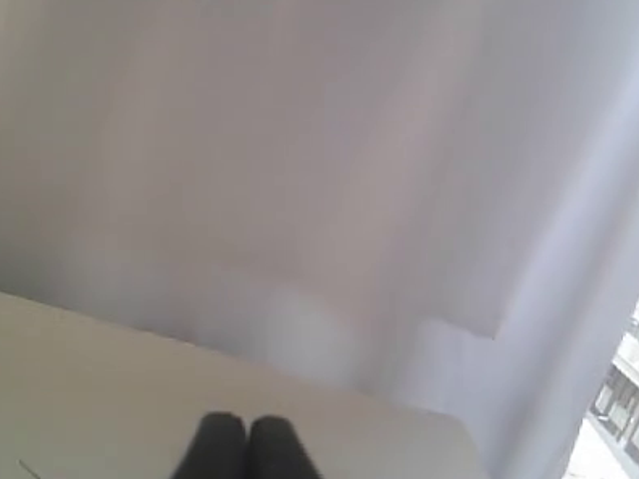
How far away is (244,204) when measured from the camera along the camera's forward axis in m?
0.748

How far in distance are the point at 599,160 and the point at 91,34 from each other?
1.558 ft

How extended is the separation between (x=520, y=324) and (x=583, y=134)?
0.191 meters

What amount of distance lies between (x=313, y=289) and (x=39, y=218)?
0.271 m

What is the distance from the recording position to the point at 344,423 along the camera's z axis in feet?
2.198

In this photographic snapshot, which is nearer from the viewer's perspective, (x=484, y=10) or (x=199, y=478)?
(x=199, y=478)

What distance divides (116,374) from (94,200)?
0.189 meters

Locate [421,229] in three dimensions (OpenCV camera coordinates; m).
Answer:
(0.097, -0.009, 0.771)

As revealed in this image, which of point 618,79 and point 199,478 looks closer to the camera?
point 199,478

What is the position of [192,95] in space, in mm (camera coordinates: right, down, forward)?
(-115, -130, 715)

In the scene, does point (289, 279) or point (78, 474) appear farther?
point (289, 279)

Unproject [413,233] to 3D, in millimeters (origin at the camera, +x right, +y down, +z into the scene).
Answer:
(89, -6, 772)

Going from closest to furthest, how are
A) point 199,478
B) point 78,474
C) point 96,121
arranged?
point 199,478, point 78,474, point 96,121

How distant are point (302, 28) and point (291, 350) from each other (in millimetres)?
307

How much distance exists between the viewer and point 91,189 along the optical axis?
0.730 meters

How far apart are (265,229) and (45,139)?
22.0 cm

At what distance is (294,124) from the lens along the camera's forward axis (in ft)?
2.400

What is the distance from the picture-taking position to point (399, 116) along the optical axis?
0.739 m

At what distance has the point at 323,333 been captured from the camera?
78.6 centimetres

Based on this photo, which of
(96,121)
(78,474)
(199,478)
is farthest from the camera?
(96,121)

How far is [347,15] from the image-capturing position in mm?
708

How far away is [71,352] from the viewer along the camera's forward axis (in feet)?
2.096

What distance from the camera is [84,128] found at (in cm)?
71.4
